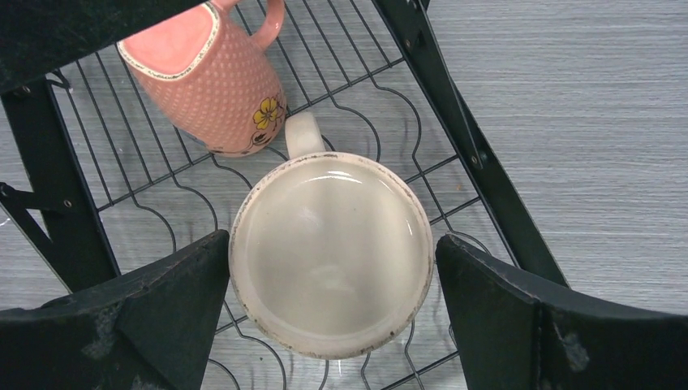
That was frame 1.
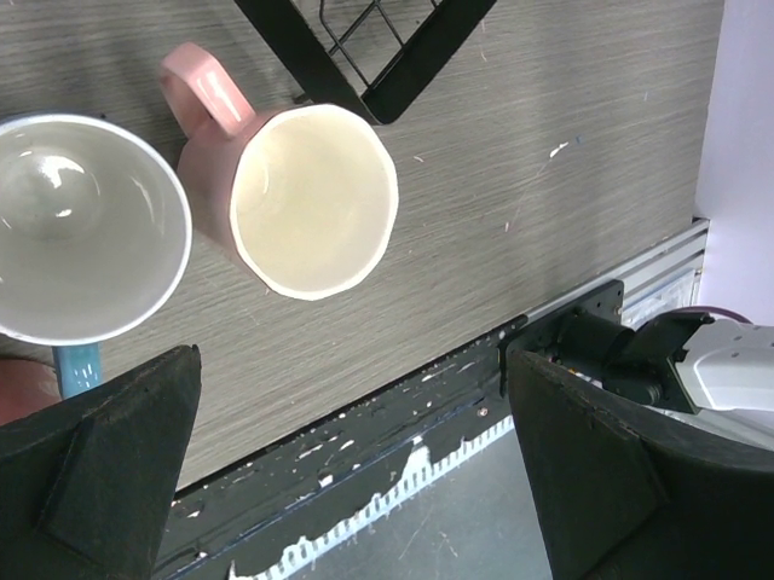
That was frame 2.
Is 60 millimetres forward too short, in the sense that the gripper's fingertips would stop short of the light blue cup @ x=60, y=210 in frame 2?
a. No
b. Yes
b.

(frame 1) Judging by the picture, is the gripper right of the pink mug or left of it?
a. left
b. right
b.

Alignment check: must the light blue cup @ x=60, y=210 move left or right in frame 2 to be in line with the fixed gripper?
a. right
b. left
a.

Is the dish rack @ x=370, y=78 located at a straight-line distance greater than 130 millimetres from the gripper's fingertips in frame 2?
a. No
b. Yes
b.

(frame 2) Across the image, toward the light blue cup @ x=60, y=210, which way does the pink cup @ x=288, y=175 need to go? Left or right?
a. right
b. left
b.

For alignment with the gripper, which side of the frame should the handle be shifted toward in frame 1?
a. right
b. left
a.

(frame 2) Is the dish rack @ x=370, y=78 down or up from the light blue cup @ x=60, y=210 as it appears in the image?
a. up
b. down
a.

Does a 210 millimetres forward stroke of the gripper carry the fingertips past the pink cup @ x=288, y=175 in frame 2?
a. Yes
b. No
a.

